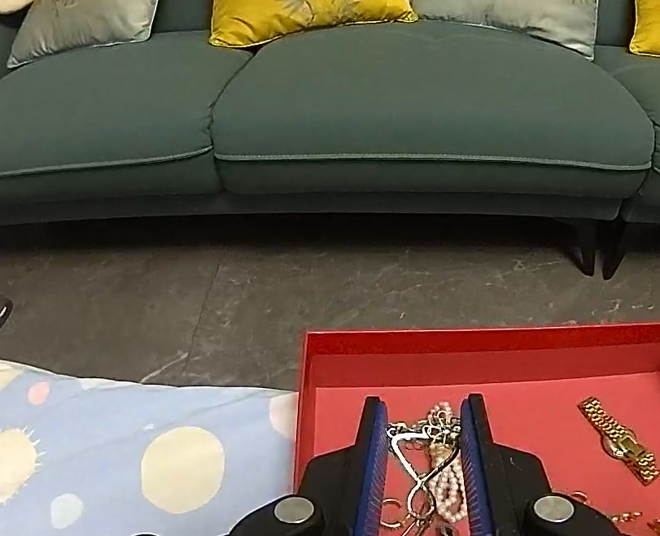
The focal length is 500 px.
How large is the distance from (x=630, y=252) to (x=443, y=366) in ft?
3.017

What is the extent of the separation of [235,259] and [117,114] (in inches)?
15.48

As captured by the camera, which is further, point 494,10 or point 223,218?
point 223,218

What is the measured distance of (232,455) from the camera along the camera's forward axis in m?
0.266

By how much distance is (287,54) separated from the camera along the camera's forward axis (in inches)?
33.03

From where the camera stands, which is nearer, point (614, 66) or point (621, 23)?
point (614, 66)

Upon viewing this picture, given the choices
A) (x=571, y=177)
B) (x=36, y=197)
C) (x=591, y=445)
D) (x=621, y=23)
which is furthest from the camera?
(x=621, y=23)

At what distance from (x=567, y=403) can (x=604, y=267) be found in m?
0.775

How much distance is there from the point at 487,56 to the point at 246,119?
42.6cm

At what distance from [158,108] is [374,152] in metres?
0.353

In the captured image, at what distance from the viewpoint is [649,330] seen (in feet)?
0.854

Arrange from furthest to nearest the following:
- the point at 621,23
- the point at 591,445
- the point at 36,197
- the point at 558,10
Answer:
the point at 621,23
the point at 558,10
the point at 36,197
the point at 591,445

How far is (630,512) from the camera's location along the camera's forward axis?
21.4 cm

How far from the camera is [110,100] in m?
0.766

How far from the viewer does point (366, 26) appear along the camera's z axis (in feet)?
3.042

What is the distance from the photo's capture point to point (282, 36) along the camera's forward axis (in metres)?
0.927

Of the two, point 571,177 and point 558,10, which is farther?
point 558,10

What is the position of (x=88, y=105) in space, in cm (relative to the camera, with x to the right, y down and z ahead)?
(-42.5, -27.5, 76.6)

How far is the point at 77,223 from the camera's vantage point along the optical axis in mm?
1166

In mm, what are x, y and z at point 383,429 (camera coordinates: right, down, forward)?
(11, 36, 109)

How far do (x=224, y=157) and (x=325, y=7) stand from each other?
16.18 inches

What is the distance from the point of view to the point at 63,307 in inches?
37.01

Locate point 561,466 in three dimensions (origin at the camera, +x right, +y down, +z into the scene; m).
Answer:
(0.125, 0.111, 0.243)
